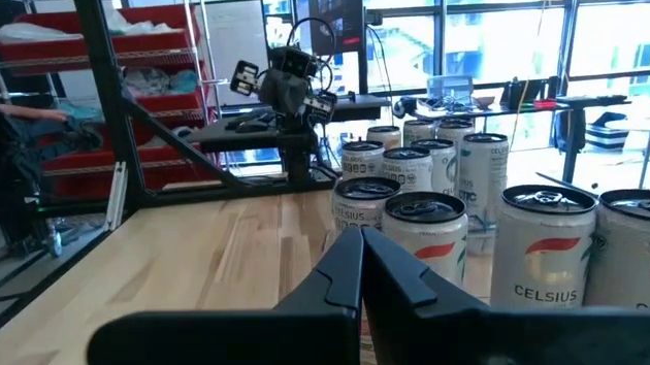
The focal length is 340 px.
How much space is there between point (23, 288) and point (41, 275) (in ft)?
0.10

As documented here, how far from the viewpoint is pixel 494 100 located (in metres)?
2.66

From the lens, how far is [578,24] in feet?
12.00

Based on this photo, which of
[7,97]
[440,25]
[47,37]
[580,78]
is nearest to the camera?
[47,37]

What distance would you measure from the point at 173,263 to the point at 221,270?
3.36 inches

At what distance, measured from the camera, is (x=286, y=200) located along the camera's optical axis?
0.73m

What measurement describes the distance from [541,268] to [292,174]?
0.59 meters

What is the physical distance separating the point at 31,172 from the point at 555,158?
13.916 feet

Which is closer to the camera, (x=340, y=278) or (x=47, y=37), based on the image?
(x=340, y=278)

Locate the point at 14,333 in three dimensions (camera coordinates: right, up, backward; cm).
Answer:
(-34.2, -16.7, -37.6)

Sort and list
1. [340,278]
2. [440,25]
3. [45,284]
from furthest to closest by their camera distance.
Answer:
1. [440,25]
2. [45,284]
3. [340,278]

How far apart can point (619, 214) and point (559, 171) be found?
374.9 centimetres

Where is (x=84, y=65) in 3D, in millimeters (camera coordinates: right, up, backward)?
(-1580, 768, -2217)

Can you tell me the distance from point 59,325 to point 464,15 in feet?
13.35

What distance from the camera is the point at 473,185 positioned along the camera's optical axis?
0.42 meters

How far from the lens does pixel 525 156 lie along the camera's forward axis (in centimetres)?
372.8

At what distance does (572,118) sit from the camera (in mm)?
2877

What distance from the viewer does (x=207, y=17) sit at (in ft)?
8.83

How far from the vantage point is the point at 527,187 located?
0.23m

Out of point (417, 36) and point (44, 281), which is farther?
point (417, 36)

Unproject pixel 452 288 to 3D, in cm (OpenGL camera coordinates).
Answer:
(2.5, -2.1, -6.5)

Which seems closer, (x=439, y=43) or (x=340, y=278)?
(x=340, y=278)

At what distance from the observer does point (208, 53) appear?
258.2 centimetres
